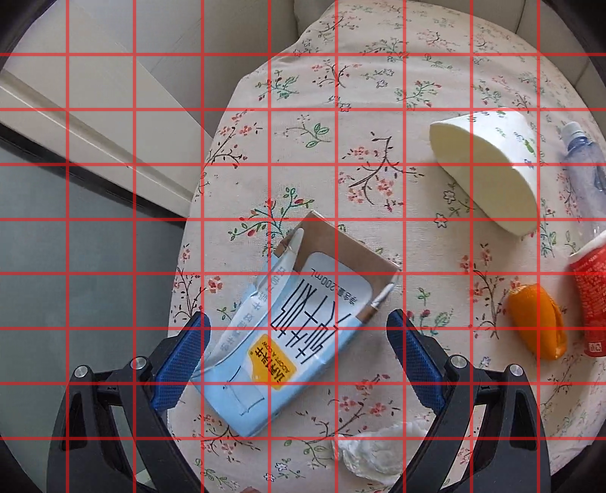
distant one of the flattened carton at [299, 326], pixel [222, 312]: pixel [222, 312]
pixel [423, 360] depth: 7 cm
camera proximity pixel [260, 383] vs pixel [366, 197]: pixel [260, 383]
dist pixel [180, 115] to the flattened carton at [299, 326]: 17 cm
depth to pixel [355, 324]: 10 cm
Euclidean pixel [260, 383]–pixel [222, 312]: 6 cm
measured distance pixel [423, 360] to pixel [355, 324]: 3 cm
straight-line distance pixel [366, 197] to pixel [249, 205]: 8 cm
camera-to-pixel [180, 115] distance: 14 cm
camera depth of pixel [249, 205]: 15 cm
